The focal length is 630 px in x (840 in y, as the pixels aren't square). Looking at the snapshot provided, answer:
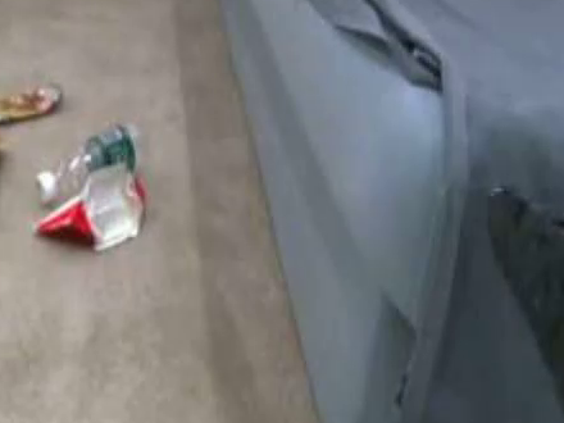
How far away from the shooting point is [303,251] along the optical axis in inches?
29.02

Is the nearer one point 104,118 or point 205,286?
point 205,286

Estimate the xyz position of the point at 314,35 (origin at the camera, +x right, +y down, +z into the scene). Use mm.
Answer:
(30, -133, 640)

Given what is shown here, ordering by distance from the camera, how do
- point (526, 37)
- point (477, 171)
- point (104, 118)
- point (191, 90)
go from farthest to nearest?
point (191, 90) → point (104, 118) → point (526, 37) → point (477, 171)

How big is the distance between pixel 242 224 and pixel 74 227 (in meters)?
0.248

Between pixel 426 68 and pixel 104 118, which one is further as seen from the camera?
pixel 104 118

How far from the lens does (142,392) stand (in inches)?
25.79

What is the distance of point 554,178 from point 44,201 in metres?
0.664

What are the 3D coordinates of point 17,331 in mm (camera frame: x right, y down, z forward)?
(-305, 104, 681)

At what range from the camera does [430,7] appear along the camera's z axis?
0.590 m

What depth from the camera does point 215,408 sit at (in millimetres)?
659

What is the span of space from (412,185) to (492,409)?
0.461 feet

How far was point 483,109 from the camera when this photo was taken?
0.435 metres

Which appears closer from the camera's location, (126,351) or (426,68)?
(426,68)

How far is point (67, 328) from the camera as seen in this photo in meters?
0.698

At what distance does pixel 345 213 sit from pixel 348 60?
99 millimetres

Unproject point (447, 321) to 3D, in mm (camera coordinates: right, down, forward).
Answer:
(110, 56, 449)

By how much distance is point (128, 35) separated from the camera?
1445 mm

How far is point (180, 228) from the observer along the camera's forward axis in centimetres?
89.2

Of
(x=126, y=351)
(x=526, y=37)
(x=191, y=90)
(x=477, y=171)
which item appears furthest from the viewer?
(x=191, y=90)

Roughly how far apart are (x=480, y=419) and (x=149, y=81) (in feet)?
3.104

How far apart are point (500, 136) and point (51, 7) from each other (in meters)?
1.356

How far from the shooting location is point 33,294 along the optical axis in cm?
73.0
